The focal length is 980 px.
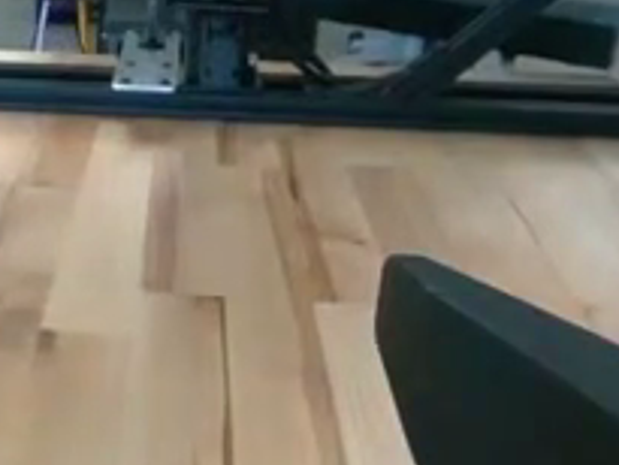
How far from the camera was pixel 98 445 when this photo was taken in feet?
1.213

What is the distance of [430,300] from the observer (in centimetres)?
10.2

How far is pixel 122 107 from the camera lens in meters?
0.702

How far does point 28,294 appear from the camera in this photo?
45.8cm

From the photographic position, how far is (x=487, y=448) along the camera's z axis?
0.094 metres

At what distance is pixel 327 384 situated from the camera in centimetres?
43.1

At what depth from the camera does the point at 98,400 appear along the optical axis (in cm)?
39.4

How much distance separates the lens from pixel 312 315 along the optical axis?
18.97 inches

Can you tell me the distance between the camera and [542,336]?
0.092 meters
